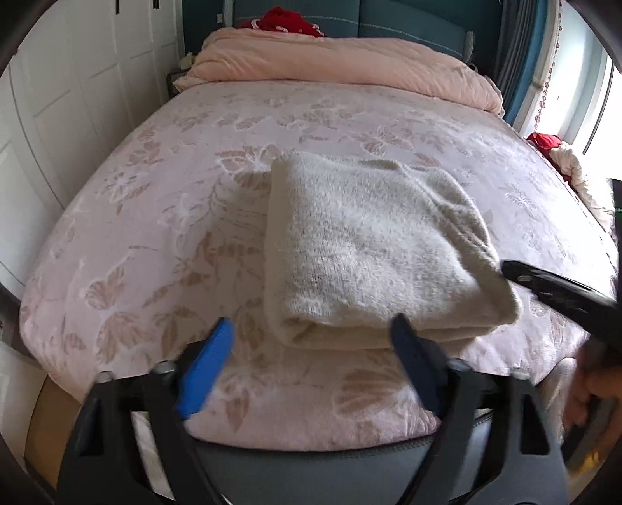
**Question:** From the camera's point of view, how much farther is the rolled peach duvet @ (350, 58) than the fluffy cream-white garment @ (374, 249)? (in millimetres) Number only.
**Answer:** 534

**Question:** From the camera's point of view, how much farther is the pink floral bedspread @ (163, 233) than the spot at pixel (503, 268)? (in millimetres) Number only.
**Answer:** 84

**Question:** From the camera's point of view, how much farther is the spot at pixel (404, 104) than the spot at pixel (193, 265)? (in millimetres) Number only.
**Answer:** 434

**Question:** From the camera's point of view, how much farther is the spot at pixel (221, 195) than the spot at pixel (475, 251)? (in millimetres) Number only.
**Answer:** 107

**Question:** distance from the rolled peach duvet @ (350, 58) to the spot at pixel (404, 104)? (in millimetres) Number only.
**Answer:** 324

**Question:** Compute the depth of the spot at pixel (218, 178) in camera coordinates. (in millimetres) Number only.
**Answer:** 338

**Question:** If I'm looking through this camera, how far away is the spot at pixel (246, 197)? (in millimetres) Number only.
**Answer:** 315

